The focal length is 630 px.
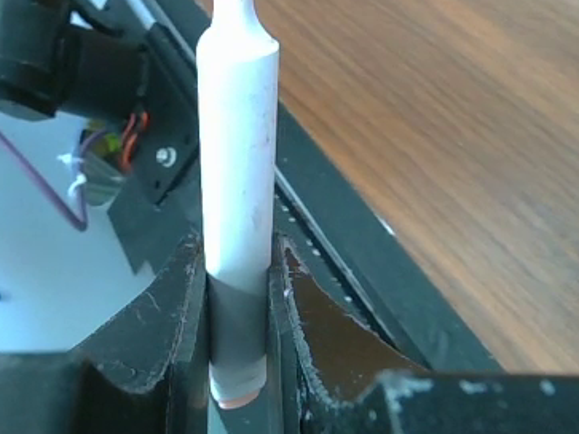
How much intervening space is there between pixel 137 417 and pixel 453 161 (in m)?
0.258

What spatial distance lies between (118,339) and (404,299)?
22.6 cm

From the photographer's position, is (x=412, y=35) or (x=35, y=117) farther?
(x=35, y=117)

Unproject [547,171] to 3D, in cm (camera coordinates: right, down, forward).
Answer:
(10.4, -1.9, 25.9)

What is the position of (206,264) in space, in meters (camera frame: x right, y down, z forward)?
(-0.016, 0.009, 0.119)

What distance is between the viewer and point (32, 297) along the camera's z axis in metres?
0.538

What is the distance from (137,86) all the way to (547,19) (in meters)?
0.279

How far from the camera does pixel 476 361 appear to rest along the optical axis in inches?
10.65

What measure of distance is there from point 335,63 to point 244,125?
0.256m

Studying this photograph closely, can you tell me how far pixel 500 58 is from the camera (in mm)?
277

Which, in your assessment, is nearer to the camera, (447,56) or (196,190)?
(447,56)

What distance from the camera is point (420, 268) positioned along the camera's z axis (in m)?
0.294

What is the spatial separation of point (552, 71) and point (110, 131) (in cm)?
32.4

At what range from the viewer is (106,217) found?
47.4 centimetres

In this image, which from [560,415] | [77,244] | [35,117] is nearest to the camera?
[560,415]

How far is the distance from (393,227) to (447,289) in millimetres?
40

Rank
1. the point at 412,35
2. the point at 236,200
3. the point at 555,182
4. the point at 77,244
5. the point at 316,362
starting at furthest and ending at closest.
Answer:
the point at 77,244
the point at 412,35
the point at 555,182
the point at 236,200
the point at 316,362

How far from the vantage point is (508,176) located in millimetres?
269

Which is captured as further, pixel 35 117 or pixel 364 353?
pixel 35 117

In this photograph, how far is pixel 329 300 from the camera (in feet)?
0.340

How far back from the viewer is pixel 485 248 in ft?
0.895

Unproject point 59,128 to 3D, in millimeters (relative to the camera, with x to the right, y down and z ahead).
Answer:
(-209, -80, 554)

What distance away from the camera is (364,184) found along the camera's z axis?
320 mm
